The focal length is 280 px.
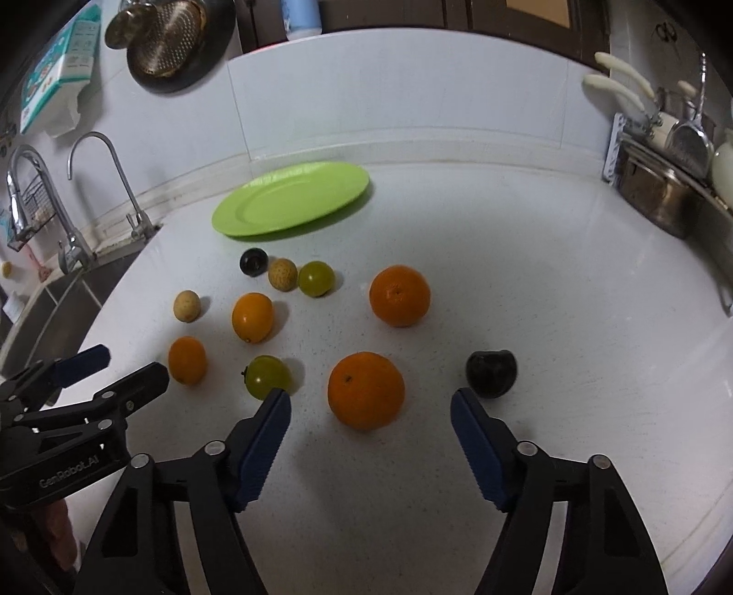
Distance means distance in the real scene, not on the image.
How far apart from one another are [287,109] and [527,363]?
0.474 metres

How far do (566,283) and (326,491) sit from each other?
0.812ft

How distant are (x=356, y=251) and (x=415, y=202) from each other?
4.64 inches

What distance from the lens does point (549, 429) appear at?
132mm

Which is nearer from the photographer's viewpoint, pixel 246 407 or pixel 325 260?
pixel 246 407

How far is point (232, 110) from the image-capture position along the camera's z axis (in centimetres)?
33.8

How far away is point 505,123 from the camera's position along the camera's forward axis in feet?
1.202

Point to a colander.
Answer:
(170,36)

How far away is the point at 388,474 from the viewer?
13.0 cm

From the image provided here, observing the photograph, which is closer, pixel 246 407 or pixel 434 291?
pixel 246 407

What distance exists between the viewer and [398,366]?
0.570 ft

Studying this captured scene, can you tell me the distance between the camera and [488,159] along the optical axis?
1.340ft

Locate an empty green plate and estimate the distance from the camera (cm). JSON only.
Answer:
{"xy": [293, 199], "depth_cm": 34.8}

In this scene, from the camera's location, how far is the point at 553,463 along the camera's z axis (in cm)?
6.1

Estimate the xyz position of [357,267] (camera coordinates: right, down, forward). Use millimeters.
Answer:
(-12, -40, 243)

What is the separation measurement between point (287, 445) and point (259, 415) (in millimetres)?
70

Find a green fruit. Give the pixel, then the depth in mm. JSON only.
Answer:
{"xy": [267, 376], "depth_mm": 152}

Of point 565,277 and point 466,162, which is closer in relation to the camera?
point 565,277

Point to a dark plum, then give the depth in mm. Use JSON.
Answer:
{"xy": [490, 373], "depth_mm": 139}

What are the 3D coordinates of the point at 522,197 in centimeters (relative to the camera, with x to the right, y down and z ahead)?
(20.9, -16.0, 32.2)

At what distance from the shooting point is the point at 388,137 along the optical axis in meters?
0.397
